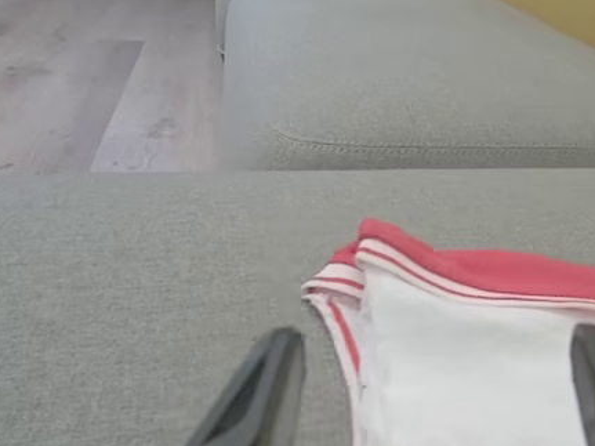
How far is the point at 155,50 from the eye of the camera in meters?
2.239

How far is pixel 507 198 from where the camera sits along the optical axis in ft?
1.278

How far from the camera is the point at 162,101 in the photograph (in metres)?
1.788

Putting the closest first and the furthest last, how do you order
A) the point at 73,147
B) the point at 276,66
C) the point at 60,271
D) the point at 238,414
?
the point at 238,414 → the point at 60,271 → the point at 276,66 → the point at 73,147

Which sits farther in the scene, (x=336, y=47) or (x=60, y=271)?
(x=336, y=47)

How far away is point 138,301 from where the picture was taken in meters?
0.281

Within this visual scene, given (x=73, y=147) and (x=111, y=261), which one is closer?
(x=111, y=261)

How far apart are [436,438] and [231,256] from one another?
14.6 cm

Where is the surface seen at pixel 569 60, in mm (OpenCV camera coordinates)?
(343, -210, 829)

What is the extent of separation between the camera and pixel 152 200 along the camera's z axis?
1.262 ft

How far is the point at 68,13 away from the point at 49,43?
474mm

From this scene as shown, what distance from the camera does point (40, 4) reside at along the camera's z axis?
2756mm

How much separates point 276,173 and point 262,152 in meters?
0.201

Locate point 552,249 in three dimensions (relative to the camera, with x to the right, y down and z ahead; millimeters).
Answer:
(127, 12, 321)

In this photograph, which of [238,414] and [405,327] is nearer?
[238,414]

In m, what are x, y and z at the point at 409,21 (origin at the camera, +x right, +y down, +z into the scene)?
(0.154, -0.275, 0.935)

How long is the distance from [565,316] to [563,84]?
1.799 ft

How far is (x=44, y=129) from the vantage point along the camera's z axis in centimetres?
157.4

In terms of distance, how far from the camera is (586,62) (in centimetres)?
83.6

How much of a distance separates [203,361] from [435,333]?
83mm

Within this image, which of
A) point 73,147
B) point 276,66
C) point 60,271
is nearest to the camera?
point 60,271

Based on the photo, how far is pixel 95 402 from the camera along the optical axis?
230 millimetres

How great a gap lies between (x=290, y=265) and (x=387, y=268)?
0.058 meters
